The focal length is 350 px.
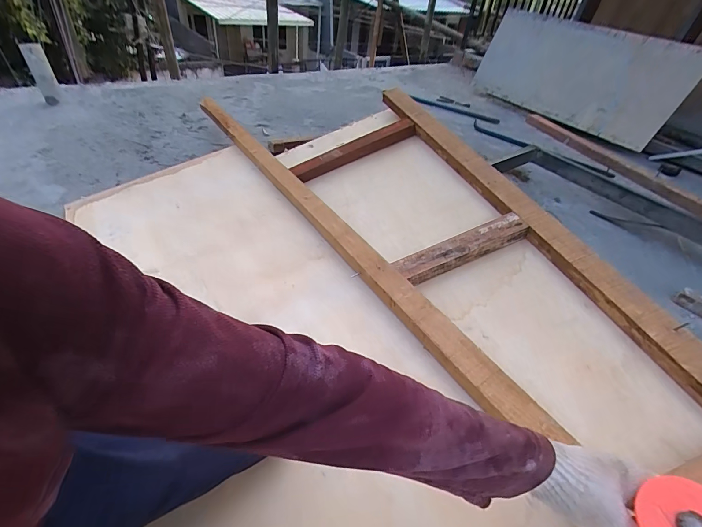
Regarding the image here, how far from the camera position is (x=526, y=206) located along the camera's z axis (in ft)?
2.641

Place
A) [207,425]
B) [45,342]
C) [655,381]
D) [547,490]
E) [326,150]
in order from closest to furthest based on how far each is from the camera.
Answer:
[45,342], [207,425], [547,490], [655,381], [326,150]

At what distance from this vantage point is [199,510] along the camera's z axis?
0.492 meters

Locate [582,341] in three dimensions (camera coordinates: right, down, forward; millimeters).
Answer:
(416, 140, 634)

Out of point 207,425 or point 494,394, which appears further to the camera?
point 494,394

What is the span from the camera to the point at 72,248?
16.7 cm

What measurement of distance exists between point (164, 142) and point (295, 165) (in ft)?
2.121

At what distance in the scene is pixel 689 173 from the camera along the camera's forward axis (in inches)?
64.66

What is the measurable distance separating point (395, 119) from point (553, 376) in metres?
0.887

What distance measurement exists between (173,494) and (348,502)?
229 mm

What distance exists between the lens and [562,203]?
136.6 centimetres

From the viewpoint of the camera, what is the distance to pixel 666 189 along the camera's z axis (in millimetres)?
1190

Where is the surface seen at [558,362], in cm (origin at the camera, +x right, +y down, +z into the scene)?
(36.5, 17.5, 62.1)

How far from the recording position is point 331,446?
0.270 m

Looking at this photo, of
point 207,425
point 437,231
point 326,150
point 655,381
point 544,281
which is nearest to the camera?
point 207,425

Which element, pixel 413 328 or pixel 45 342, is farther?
pixel 413 328

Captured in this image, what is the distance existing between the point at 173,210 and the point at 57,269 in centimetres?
96.7

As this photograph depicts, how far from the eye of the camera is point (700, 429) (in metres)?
0.546

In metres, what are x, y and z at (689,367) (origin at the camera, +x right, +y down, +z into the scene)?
(0.527, 0.161, 0.548)

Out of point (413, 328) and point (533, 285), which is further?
point (533, 285)

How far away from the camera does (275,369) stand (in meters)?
0.240

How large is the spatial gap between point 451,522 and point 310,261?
528 mm

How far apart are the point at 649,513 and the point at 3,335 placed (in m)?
0.462
